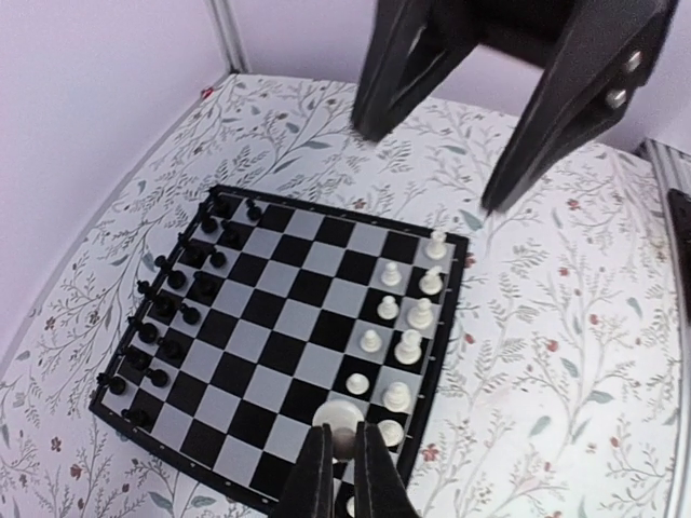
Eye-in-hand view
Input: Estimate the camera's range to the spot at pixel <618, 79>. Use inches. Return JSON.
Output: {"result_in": 3}
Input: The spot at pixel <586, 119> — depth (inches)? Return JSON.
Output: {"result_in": 4}
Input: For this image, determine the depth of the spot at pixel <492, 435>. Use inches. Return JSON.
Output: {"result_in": 10}
